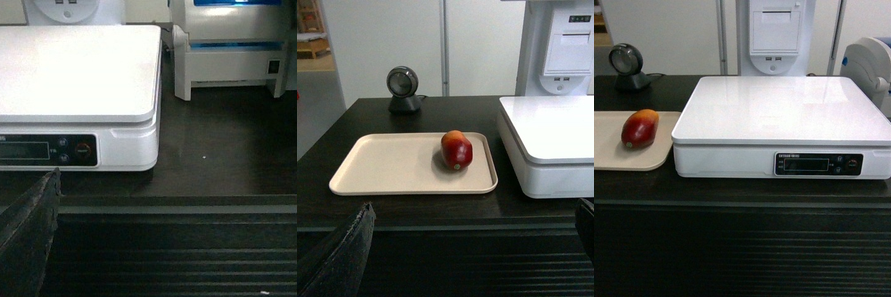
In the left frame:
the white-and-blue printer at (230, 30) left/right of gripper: Right.
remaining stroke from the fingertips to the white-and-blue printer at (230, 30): 0.41m.
